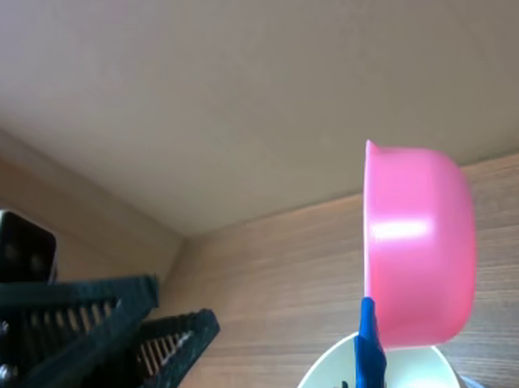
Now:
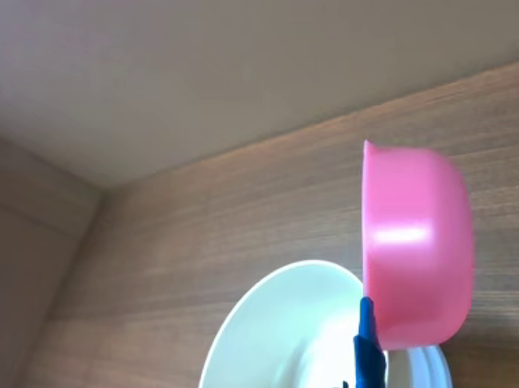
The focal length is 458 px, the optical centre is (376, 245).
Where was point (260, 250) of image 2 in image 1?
[332, 306]
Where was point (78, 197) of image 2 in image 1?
[162, 243]
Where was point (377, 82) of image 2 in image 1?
[450, 150]
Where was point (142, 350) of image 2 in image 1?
out of view
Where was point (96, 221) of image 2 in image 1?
[176, 266]
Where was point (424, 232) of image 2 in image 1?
moved
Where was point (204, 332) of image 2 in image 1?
[275, 382]
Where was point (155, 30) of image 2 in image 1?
[249, 103]
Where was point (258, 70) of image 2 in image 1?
[338, 138]
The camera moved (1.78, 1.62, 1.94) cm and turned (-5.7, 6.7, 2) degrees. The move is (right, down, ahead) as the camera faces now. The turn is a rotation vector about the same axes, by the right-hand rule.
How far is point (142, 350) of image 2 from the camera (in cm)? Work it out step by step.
Match in image 1: out of view, so can't triangulate
Estimated depth ≈ 60.3 cm
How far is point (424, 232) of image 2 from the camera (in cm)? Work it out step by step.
Match in image 1: it moved, so can't triangulate
Estimated depth ≈ 12.9 cm
